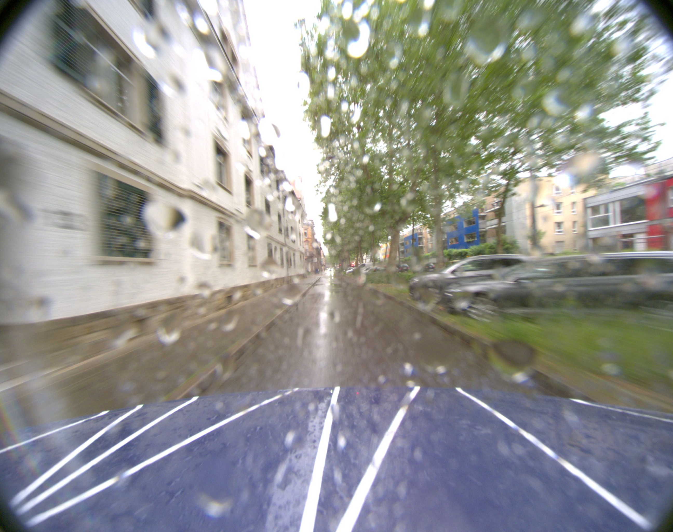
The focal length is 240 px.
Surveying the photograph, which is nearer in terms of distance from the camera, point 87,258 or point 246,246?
point 87,258

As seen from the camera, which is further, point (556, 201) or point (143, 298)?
point (556, 201)

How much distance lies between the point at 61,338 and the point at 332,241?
4844 cm

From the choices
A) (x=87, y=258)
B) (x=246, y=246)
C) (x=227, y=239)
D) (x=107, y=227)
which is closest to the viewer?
(x=87, y=258)

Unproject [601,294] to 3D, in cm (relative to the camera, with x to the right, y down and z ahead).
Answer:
(494, 47, 442)

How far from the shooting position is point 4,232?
3304 millimetres

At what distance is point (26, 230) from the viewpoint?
335 cm

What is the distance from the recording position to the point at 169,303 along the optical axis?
20.0 feet

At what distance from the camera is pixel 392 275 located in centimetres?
1883

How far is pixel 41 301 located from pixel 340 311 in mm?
6842

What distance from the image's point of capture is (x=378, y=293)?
43.8ft

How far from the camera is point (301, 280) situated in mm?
28883

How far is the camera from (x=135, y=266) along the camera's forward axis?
498 centimetres

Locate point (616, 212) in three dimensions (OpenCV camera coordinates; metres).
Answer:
(28.38, -5.72, 24.08)

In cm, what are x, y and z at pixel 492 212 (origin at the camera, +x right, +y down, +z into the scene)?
(2617, -942, 3987)

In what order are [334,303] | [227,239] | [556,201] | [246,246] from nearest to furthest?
[227,239]
[334,303]
[246,246]
[556,201]

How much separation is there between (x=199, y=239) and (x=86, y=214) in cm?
335

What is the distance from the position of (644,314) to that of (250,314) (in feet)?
30.7

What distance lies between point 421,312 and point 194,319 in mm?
6565

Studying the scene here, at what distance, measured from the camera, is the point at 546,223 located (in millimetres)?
33615

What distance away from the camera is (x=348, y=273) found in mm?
39787

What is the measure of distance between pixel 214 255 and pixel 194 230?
1.33 meters

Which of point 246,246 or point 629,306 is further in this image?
point 246,246
